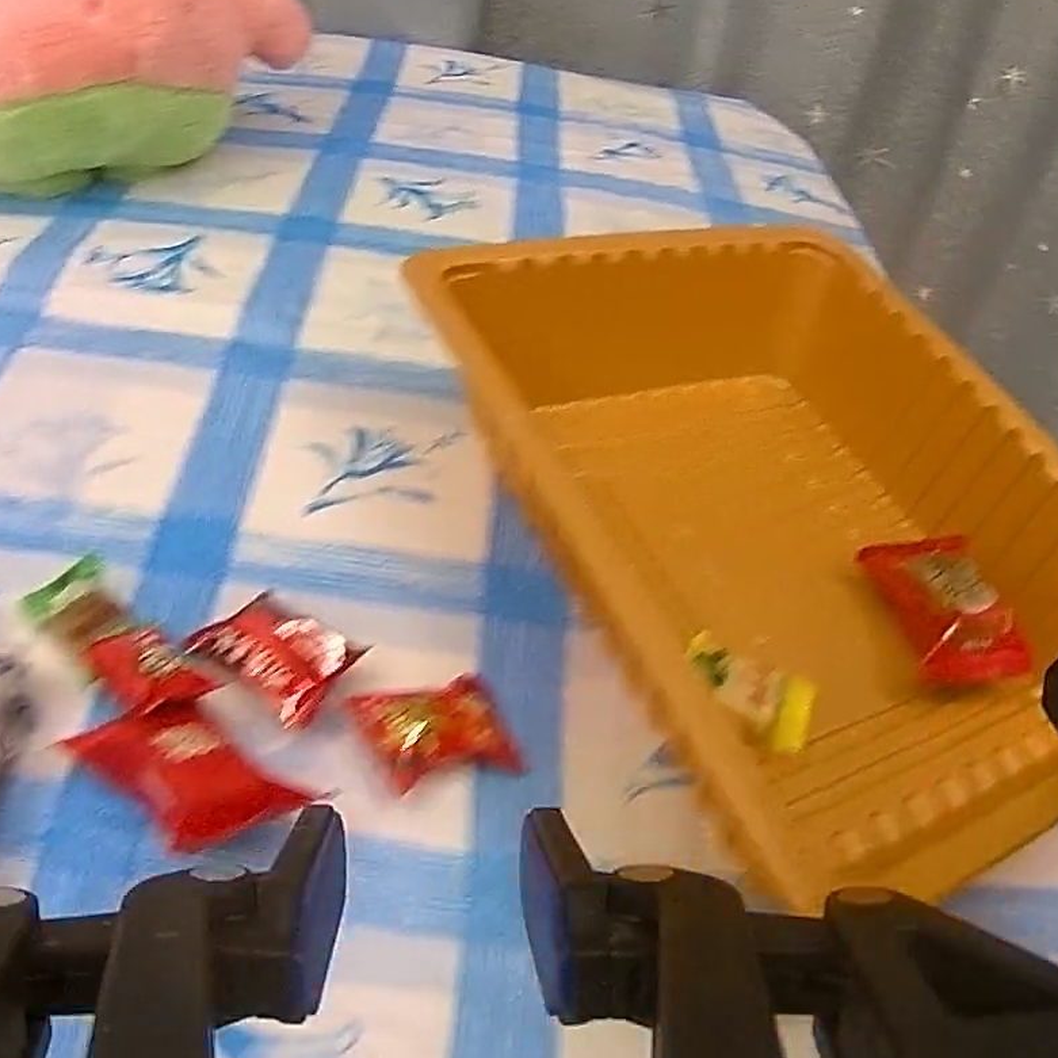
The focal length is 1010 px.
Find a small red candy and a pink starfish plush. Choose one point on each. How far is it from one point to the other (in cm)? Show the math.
Small red candy: at (413, 730), depth: about 28.6 cm
Pink starfish plush: at (91, 45), depth: about 41.2 cm
Difference in the image plane: about 33.6 cm
Depth difference = 41.2 - 28.6 = 12.6 cm
Total distance = sqrt(difference in the image plane^2 + depth difference^2) = sqrt(33.6^2 + 12.6^2) = 35.9 cm
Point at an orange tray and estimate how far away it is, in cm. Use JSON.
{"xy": [715, 412], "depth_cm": 42.3}
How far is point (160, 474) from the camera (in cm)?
36.5
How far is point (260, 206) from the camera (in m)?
0.50
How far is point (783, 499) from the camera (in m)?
0.39
